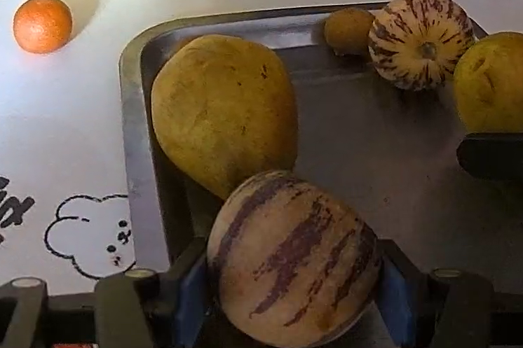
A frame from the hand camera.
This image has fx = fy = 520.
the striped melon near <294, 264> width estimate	5 cm
